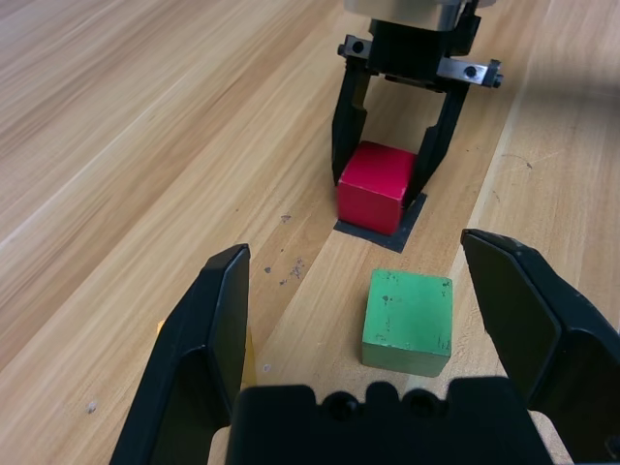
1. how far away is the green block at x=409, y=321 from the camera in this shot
18.3 cm or so.
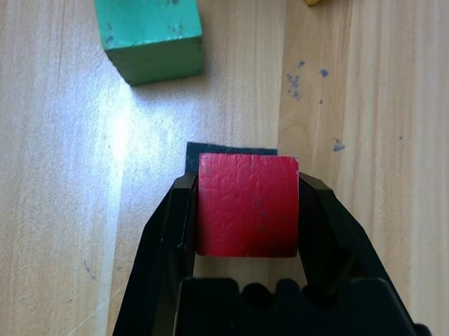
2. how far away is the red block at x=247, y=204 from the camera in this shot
10.6 cm or so.
